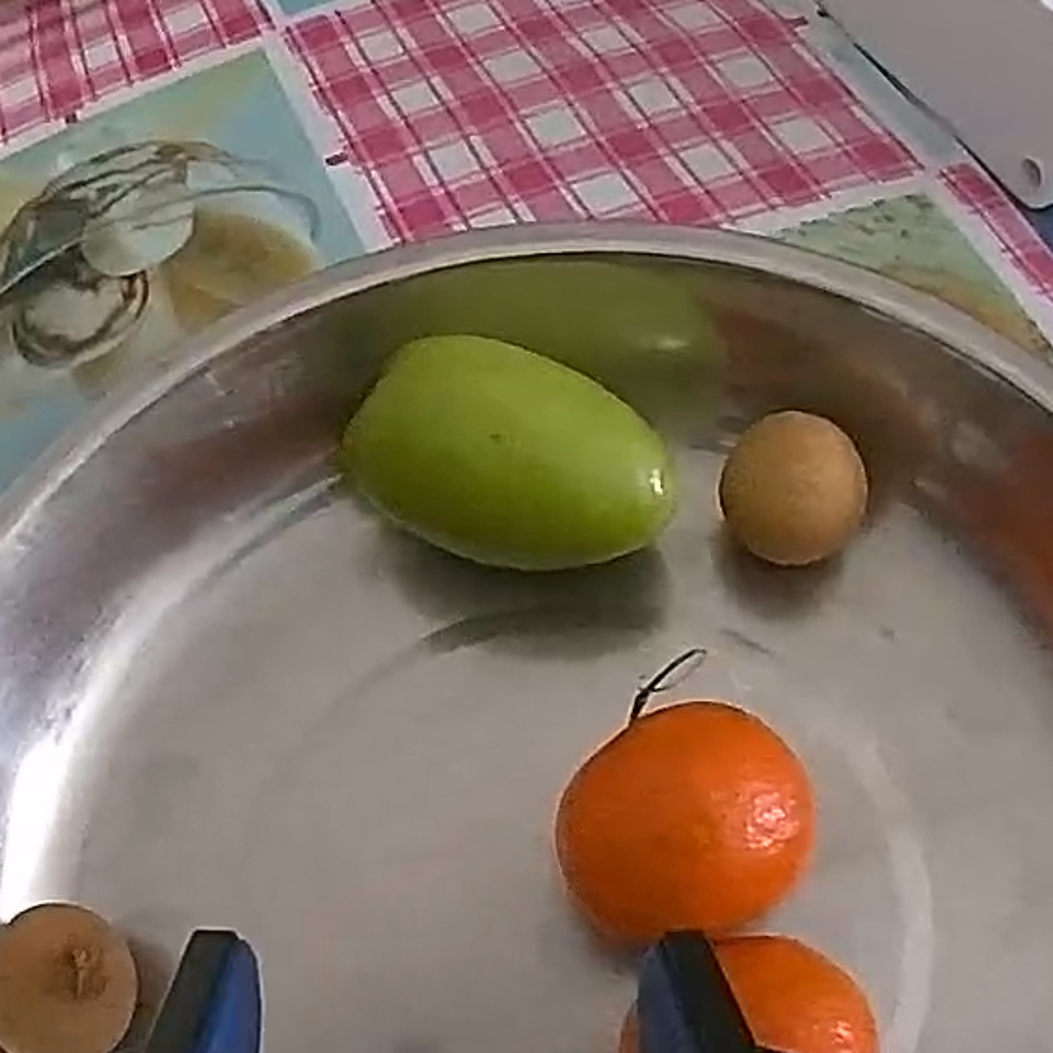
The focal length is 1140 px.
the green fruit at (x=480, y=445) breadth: 3.5 centimeters
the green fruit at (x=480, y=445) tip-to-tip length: 5.1 centimeters
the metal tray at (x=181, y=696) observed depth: 19.7 centimeters
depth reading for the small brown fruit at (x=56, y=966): 16.2 centimeters
